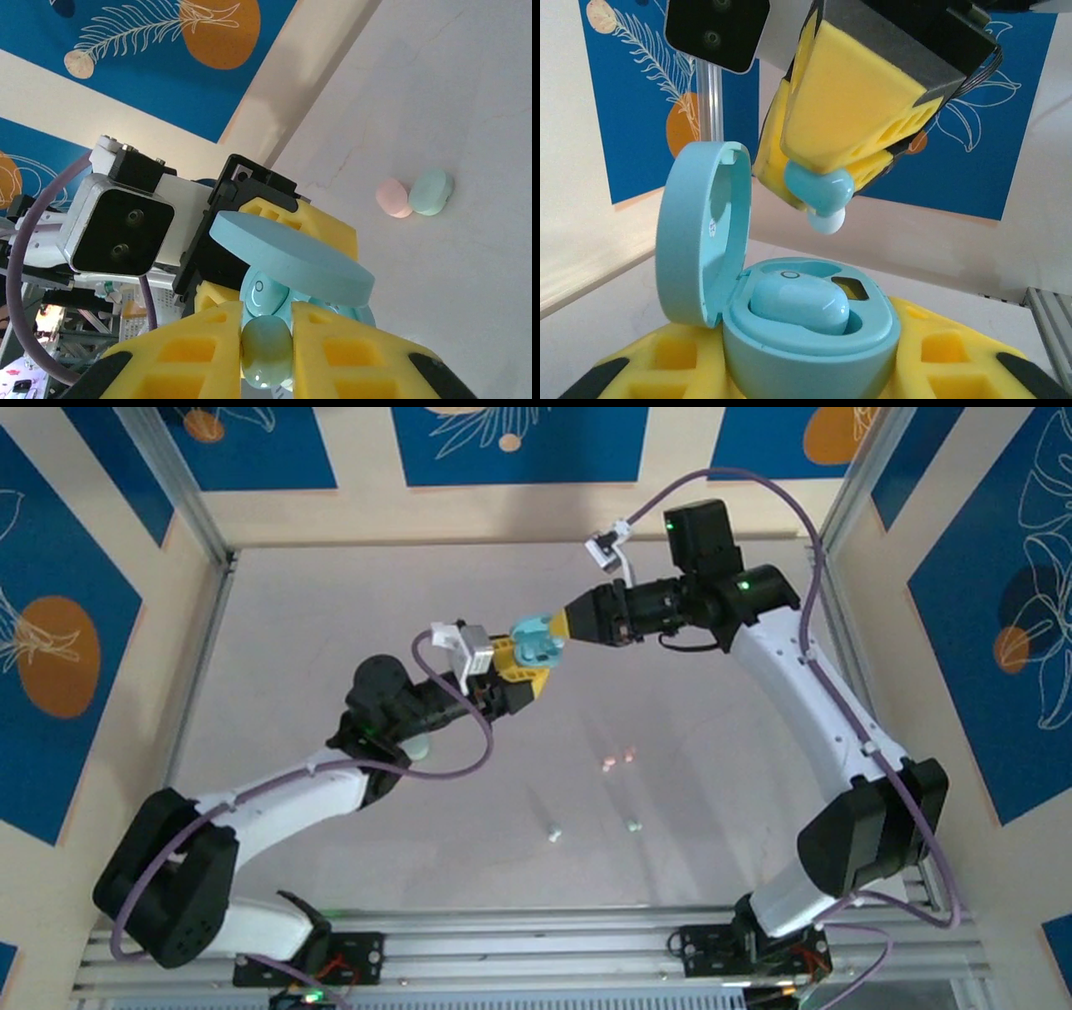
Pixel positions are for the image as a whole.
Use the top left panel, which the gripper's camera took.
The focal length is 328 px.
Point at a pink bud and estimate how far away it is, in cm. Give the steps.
Location: (392, 198)
Edge pixels: (379, 184), (409, 213)
Apparent size = sqrt((409 - 379)^2 + (213 - 184)^2) = 42 px
Physical size ≈ 5.7 cm
Depth = focal length * physical size / apparent size = 328 * 5.7 / 42 = 44.5 cm
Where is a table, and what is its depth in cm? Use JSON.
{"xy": [466, 100], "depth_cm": 42.1}
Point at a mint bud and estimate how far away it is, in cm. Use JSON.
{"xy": [431, 191], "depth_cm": 39.7}
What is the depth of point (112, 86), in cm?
63.4
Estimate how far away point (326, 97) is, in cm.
68.2
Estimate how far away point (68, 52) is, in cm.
58.4
